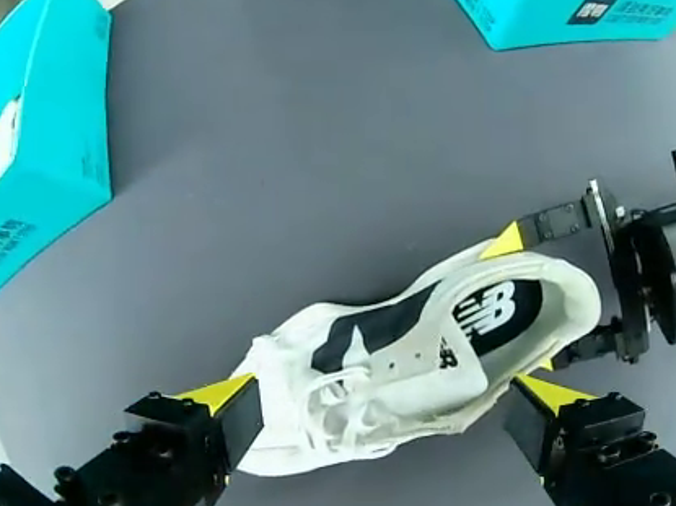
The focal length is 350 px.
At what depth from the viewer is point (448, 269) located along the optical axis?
0.256 metres

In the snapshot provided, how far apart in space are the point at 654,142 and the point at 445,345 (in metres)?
0.373

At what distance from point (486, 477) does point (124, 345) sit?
36.8 cm

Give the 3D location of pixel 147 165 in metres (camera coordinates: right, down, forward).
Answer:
(-0.192, -0.085, 0.297)

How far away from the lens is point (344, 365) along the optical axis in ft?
0.644

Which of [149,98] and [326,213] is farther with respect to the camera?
[149,98]

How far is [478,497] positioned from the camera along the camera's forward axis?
25.0 centimetres

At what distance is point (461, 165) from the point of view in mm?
276

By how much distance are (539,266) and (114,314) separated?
36.3cm

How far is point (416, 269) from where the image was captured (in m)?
0.272

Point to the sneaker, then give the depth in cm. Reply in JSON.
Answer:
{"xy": [357, 342], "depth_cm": 20.4}

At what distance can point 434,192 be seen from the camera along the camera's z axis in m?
0.276

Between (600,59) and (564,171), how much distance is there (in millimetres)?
187

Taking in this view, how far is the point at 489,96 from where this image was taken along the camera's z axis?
28.0cm

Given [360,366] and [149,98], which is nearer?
[360,366]

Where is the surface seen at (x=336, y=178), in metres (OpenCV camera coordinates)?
(-0.002, -0.062, 0.282)

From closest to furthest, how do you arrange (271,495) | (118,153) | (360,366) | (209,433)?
(209,433) → (360,366) → (271,495) → (118,153)

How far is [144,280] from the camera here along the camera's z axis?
0.287 meters
